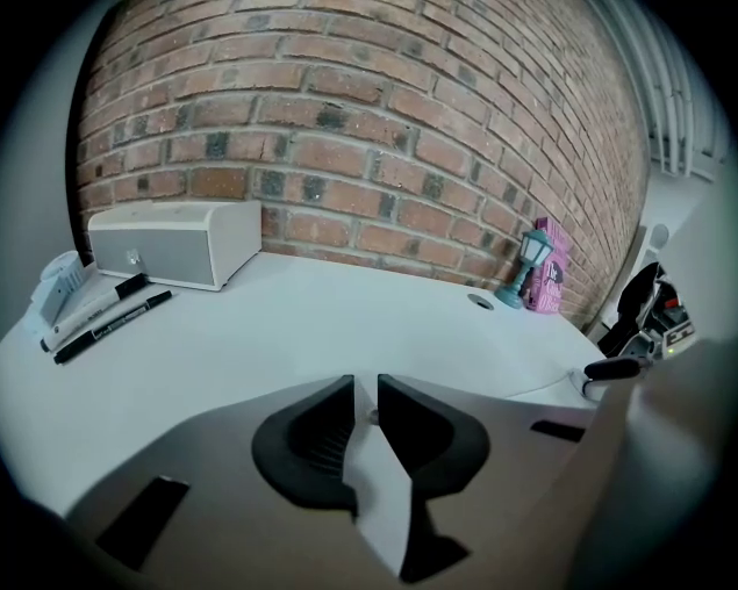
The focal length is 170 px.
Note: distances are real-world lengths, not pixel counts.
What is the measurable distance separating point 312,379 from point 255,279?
0.153 metres

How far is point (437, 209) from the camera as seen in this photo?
0.955 ft

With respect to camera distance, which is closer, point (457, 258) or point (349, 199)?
point (349, 199)

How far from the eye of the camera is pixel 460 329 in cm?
21.7

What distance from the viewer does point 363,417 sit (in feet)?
0.364

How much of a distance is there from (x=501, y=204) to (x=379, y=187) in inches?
10.82

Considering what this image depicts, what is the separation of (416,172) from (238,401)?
35.6 centimetres

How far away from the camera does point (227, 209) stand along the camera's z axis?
0.144 meters

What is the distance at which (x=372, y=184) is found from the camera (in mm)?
251

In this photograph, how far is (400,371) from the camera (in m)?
0.140

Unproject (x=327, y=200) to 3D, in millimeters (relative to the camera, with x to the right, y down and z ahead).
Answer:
(-66, -150, 253)

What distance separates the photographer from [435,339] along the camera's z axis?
187mm

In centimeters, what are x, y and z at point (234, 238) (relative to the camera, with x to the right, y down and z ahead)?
(-15.7, -6.6, 16.9)

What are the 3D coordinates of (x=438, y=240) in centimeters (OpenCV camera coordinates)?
(13.9, -10.7, 32.6)

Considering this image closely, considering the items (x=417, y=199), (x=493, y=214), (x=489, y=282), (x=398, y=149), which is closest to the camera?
(x=398, y=149)

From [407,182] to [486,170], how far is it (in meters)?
0.173

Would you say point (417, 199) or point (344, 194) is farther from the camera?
point (417, 199)

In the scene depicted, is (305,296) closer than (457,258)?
Yes

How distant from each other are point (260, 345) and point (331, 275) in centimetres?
15.0

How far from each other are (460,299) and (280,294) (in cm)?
29.3

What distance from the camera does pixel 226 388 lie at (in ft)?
0.287

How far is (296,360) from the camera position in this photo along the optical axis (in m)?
0.124

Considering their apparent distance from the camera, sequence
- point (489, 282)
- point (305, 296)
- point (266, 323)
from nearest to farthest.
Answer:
point (266, 323) < point (305, 296) < point (489, 282)
